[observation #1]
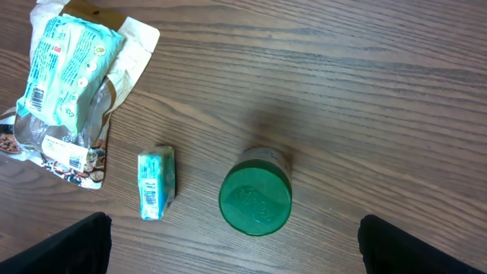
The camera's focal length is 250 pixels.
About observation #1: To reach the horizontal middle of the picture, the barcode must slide right.
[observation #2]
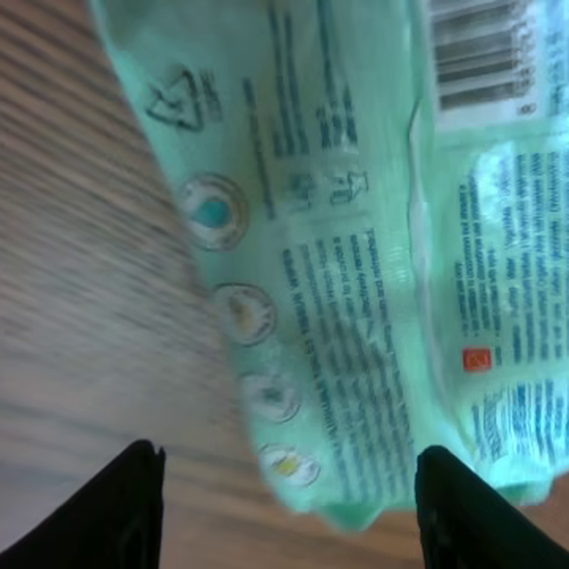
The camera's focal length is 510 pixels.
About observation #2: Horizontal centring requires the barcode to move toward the left.
